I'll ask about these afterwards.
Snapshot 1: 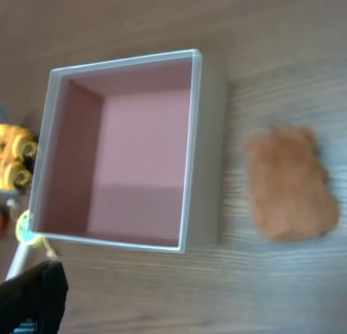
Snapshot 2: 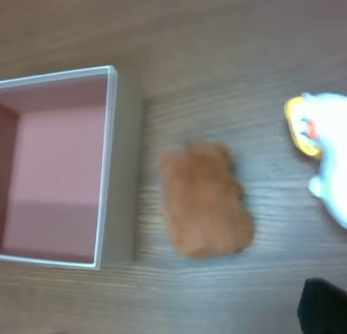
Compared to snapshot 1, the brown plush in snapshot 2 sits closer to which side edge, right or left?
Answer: left
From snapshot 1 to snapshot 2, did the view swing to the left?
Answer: no
